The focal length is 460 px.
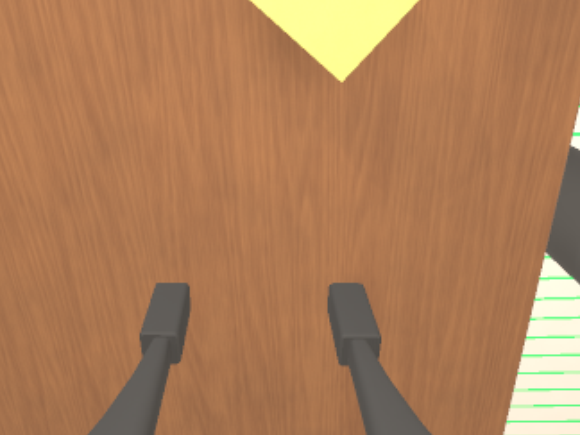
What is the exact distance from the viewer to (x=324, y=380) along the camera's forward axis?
0.370m

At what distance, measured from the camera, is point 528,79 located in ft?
0.883

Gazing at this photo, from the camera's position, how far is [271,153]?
0.911 feet

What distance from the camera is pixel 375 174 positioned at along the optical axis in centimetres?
29.0

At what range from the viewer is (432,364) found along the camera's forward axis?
368 mm

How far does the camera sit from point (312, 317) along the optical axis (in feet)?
1.116

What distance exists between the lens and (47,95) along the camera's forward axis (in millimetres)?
249
